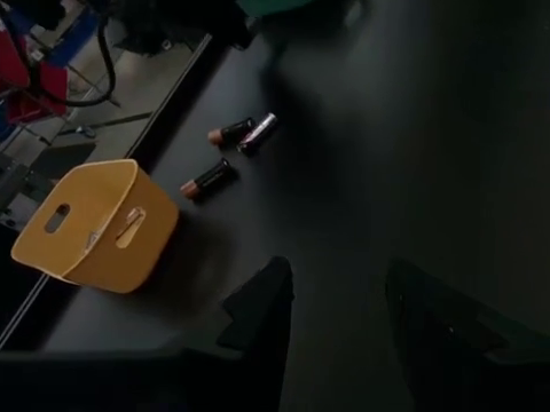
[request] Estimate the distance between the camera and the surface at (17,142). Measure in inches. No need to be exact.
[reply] Approximately 158 inches
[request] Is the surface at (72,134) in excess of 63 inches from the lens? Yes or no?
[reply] Yes
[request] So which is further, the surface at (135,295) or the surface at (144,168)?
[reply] The surface at (144,168)
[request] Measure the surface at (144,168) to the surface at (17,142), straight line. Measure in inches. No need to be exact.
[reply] Approximately 174 inches
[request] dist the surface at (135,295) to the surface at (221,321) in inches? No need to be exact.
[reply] Approximately 11 inches
